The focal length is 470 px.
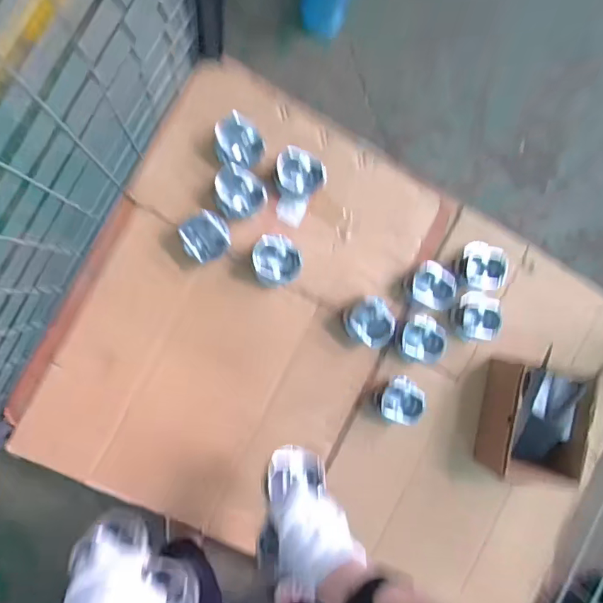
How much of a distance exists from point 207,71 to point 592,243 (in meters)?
0.89

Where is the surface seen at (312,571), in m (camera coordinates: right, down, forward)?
(0.011, 0.276, 0.484)

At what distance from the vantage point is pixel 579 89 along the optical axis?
1.04m

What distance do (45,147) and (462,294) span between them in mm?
744

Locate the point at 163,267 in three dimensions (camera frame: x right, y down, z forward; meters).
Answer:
(-0.220, -0.055, 0.756)

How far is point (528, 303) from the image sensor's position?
0.85 m

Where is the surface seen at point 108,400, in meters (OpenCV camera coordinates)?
(-0.304, 0.155, 0.748)

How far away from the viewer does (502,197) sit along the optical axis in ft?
3.44

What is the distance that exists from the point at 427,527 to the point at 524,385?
29.7 cm

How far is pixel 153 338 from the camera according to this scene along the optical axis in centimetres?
75.6

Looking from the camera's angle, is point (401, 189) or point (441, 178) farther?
point (441, 178)

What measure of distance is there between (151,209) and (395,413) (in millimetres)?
517

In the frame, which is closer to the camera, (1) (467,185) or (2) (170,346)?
(2) (170,346)

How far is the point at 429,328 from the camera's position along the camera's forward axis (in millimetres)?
818

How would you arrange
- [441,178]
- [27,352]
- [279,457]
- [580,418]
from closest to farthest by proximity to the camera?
[279,457], [27,352], [580,418], [441,178]

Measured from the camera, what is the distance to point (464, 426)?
2.749ft

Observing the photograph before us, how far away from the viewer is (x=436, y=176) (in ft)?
3.35

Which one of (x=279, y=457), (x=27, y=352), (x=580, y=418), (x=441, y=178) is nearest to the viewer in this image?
(x=279, y=457)

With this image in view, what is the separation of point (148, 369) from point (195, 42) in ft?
1.64

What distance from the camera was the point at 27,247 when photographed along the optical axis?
86.1 centimetres

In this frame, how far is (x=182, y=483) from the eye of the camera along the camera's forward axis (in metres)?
0.76

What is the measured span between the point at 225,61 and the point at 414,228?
1.356 ft

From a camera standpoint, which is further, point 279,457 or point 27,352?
point 27,352
